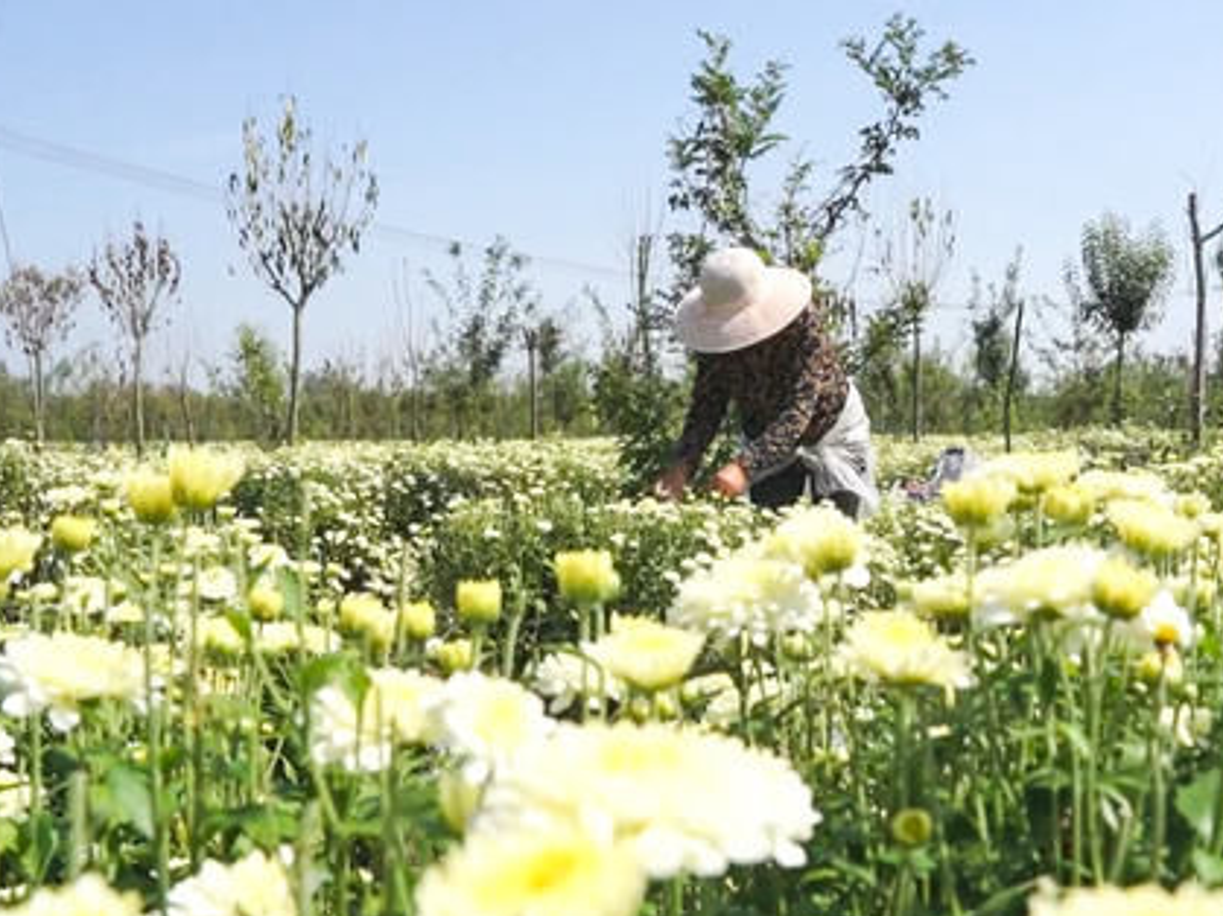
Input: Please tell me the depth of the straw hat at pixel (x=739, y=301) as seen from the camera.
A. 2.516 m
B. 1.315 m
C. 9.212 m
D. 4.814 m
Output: D. 4.814 m
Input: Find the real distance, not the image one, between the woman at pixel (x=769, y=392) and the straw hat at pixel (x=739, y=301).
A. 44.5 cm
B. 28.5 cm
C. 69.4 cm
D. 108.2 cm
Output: B. 28.5 cm
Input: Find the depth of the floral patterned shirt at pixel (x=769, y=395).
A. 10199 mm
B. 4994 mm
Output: B. 4994 mm
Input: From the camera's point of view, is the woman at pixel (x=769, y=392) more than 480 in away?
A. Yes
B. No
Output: B. No
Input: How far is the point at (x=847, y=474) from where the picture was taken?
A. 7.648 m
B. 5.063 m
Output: B. 5.063 m
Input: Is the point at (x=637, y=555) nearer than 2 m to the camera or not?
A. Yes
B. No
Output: B. No
